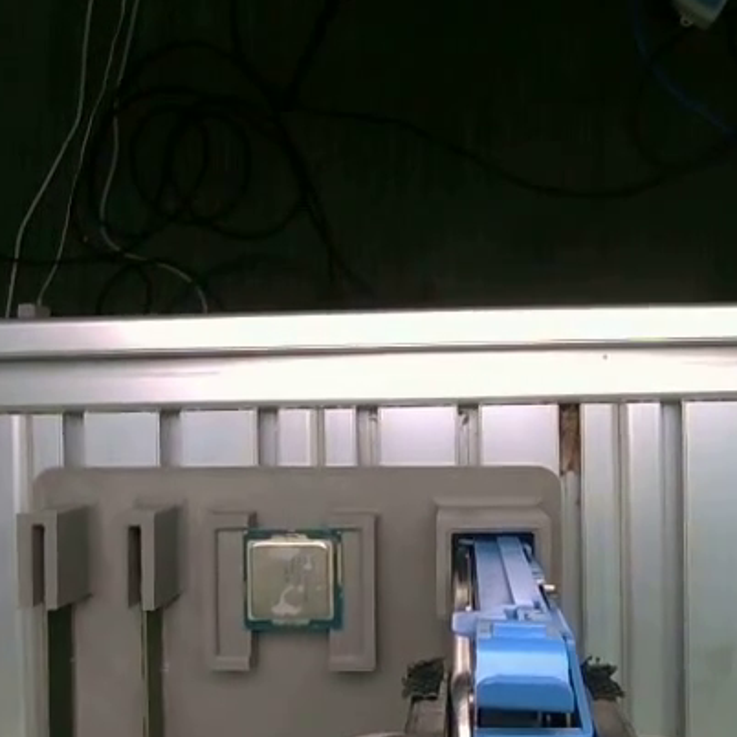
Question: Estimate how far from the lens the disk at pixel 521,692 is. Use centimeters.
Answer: 13.2 cm

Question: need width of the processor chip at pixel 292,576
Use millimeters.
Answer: 36 mm

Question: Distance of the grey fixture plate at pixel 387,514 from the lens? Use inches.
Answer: 11.0 in

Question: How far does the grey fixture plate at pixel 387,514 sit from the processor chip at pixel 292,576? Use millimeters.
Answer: 42 mm

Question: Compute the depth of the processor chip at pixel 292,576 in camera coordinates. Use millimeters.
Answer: 268 mm

